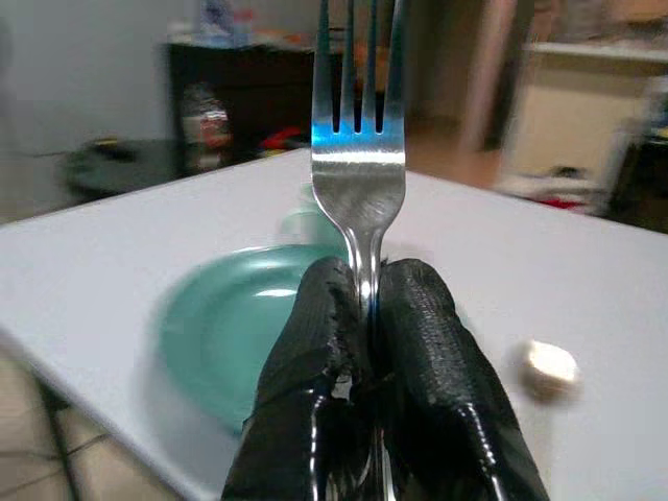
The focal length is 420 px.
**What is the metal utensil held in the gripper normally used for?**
It is normally used for picking up and eating food.

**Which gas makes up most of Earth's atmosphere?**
Nitrogen

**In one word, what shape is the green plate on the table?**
Round

**In terms of distance to the camera, which is greater: the spot at pixel (177,314) or the spot at pixel (389,135)? Use a full sentence.**
As for the spot at pixel (177,314) and the spot at pixel (389,135), the farther away is the spot at pixel (177,314).

**between the spot at pixel (578,444) and the spot at pixel (352,144) which is further from camera
Use a full sentence.**
Of the spot at pixel (578,444) and the spot at pixel (352,144), the more remote from the camera is the spot at pixel (578,444).

**Can you see whether the spot at pixel (159,448) or the spot at pixel (277,370) is farther from the camera? Use a full sentence.**
As for the spot at pixel (159,448) and the spot at pixel (277,370), the farther away is the spot at pixel (159,448).

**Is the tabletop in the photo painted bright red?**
No, it's white.

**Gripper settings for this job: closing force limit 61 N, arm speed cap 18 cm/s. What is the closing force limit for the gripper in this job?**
The closing force limit is 61 N.

